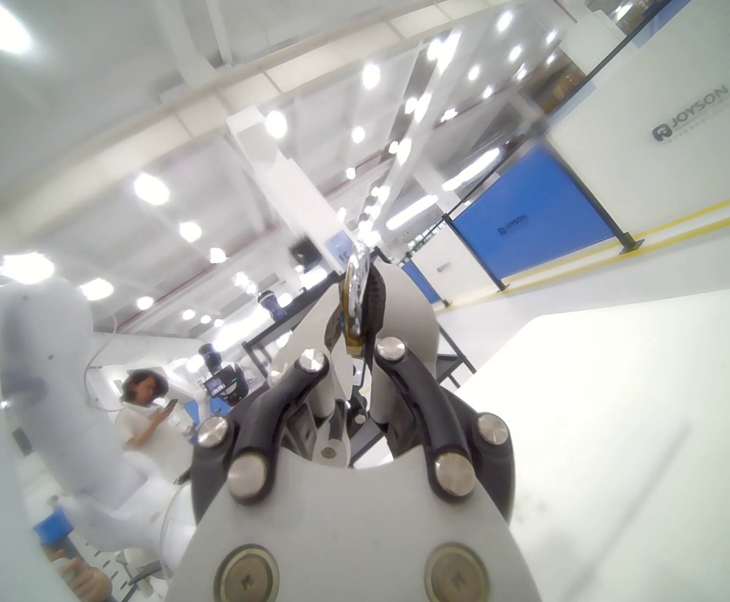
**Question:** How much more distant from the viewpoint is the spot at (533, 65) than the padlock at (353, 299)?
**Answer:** In this image, the spot at (533, 65) is behind the padlock at (353, 299) by roughly 19.0 ft.

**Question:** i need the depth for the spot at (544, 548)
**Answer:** The estimated depth of the spot at (544, 548) from the camera is 0.8 ft.

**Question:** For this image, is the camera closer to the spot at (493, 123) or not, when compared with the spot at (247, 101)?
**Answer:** nope

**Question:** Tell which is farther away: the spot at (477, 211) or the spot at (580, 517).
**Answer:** Comparing how far the spot at (477, 211) and the spot at (580, 517) are from the camera, the farther is the spot at (477, 211).

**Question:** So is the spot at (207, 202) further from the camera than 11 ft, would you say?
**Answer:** yep

